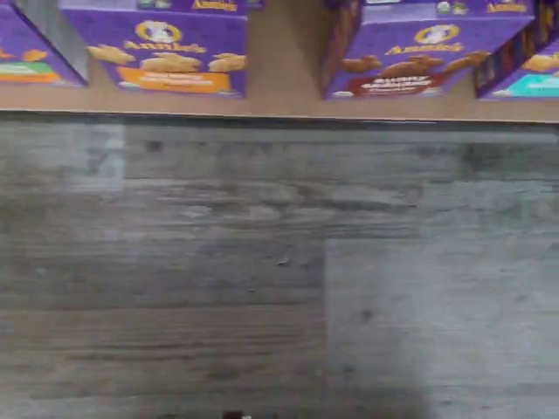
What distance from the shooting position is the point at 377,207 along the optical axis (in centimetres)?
66.6

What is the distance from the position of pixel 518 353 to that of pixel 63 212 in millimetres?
587

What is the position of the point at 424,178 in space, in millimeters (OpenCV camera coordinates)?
(176, -52, 674)

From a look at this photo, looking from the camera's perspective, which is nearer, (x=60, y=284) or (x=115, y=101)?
(x=115, y=101)

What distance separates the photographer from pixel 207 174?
65.2cm

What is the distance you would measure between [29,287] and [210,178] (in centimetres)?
24.7

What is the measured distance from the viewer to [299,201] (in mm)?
659

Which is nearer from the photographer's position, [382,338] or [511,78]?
[511,78]

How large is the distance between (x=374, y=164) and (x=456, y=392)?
30.1 cm

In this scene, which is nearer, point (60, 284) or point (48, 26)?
point (48, 26)

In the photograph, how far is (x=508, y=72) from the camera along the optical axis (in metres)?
0.537

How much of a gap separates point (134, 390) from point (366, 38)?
46.8cm

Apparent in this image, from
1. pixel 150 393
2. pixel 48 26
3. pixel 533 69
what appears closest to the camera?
pixel 48 26

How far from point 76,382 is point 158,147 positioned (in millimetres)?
295

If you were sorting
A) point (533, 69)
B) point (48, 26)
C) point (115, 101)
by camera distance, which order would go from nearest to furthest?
point (48, 26), point (533, 69), point (115, 101)

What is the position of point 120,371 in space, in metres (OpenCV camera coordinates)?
(-0.196, 0.180, 0.625)

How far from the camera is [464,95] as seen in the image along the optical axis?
0.614m

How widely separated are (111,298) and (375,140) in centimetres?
37.8

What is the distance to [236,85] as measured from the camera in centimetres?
54.5

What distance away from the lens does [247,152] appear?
658 millimetres

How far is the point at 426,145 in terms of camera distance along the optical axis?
0.678 meters

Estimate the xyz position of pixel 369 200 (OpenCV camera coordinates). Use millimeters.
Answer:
(105, -24, 666)

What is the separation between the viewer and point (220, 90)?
561 millimetres
